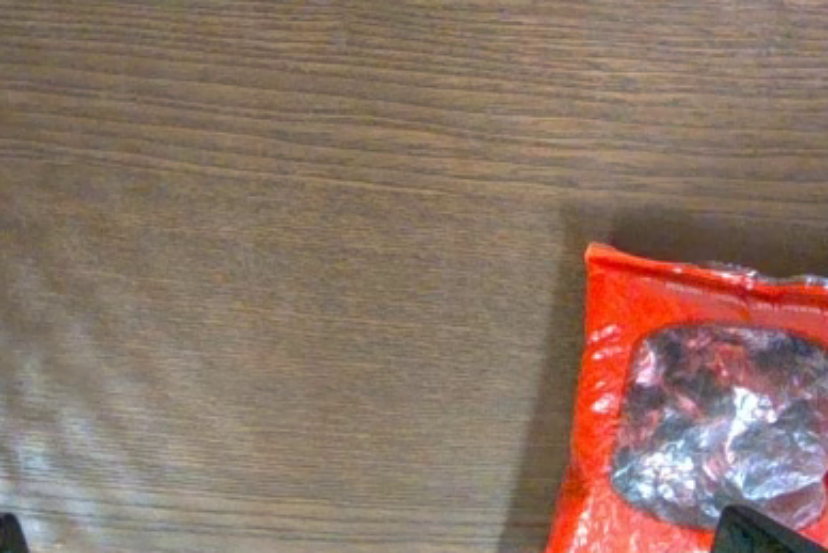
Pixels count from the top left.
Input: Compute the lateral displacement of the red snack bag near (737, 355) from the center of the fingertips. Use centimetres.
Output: right by 12.7 centimetres
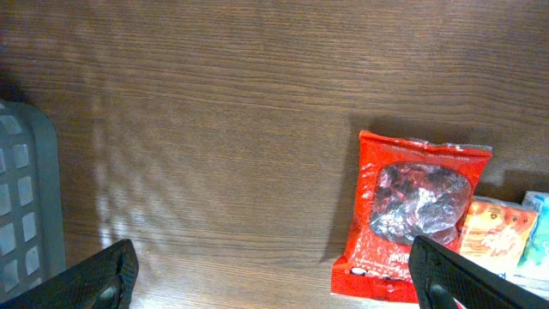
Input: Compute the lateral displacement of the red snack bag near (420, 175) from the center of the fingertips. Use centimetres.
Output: right by 12.7 centimetres
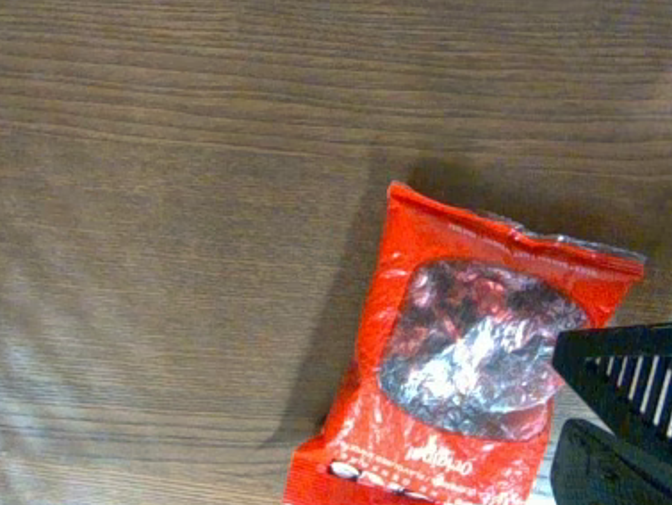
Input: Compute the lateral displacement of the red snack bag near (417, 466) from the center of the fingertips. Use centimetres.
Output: right by 6.6 centimetres
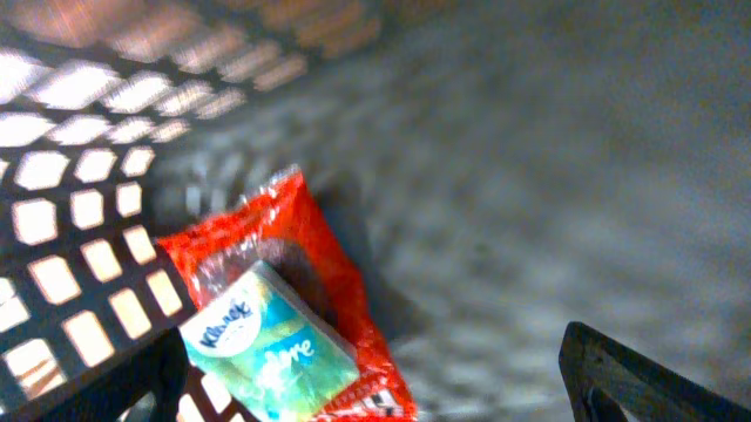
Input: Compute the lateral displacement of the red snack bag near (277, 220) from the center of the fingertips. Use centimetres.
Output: left by 5.2 centimetres
